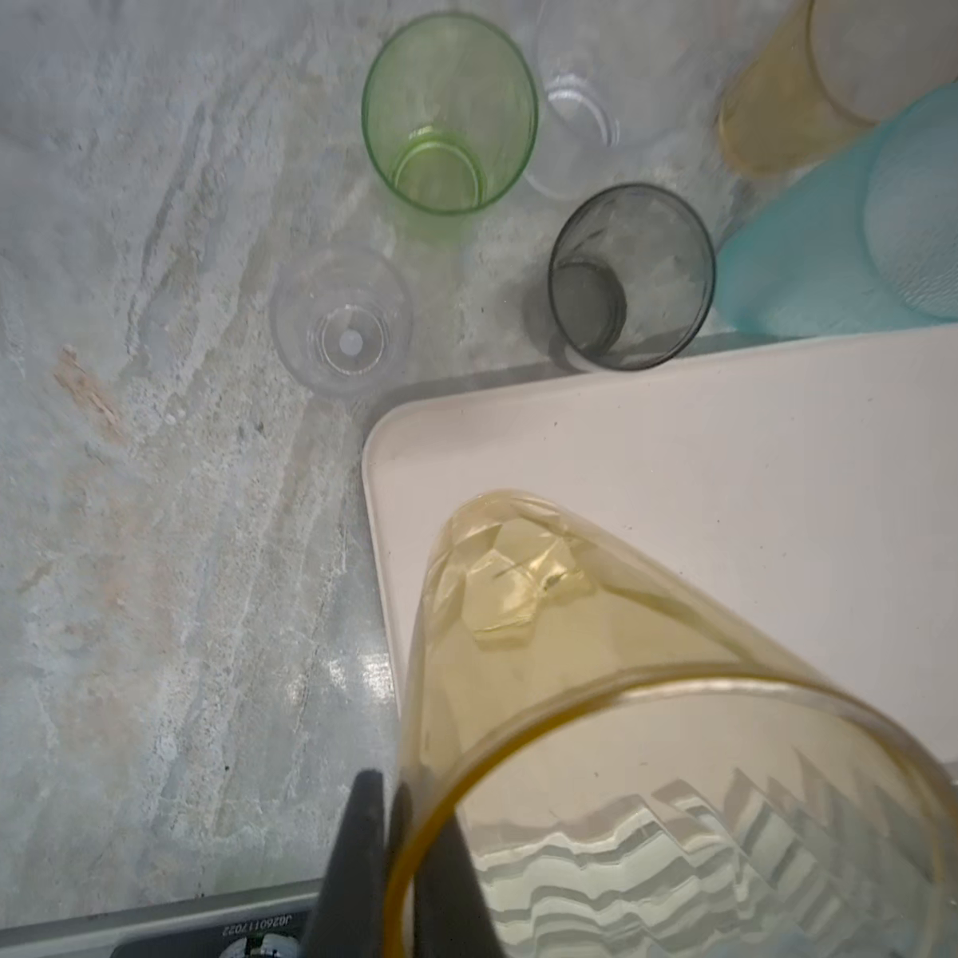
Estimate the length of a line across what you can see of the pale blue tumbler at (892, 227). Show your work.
Real size ≈ 7.3 cm
Endpoints: (843, 152), (953, 320)
Apparent size = √((953 − 843)² + (320 − 152)²) = 201 px
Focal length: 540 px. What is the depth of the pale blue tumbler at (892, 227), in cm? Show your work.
Depth = focal length × real size / apparent size = 540 × 7.3 / 201 = 19.6 cm
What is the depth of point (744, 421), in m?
0.31
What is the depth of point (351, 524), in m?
0.32
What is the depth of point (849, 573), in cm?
32.5
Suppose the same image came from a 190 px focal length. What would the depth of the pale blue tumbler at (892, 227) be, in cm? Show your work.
Depth = focal length × real size / apparent size = 190 × 7.3 / 201 = 6.9 cm
